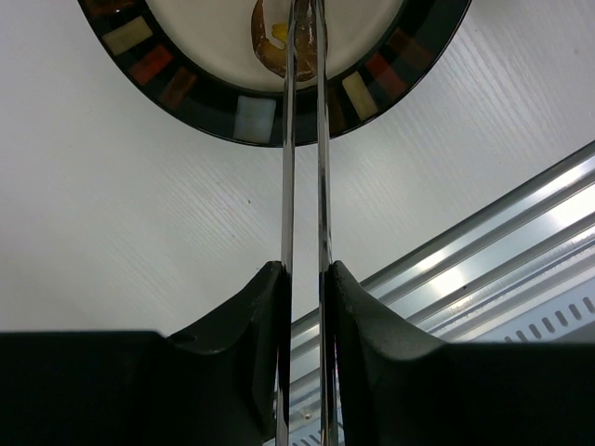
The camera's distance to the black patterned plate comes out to 0.223 m.
